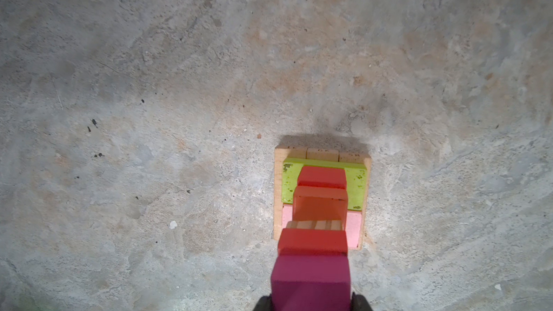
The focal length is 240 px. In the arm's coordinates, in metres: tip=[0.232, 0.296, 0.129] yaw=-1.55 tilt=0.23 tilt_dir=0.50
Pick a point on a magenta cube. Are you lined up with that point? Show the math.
Magenta cube: pixel (308, 278)
Going straight down, the gripper lands at: (309, 310)
Offset right in the image ≈ 0.000 m
Offset up in the image ≈ 0.016 m
Image right, in the arm's axes = (cos(yaw), sin(yaw)) = (cos(-1.55), sin(-1.55)) = (0.021, -1.000)
Image up, in the arm's axes = (-sin(yaw), cos(yaw)) = (1.000, 0.021)
Move = offset right × image right + offset up × image up = 0.000 × (0.021, -1.000) + 0.016 × (1.000, 0.021) = (0.016, 0.000) m
Goal = tip + move = (0.232, 0.296) + (0.016, 0.000) = (0.248, 0.296) m
Distance to move = √(0.016² + 0.000²) = 0.016 m
Lined up (within 0.02 m)? 0.016 < 0.02, so yes
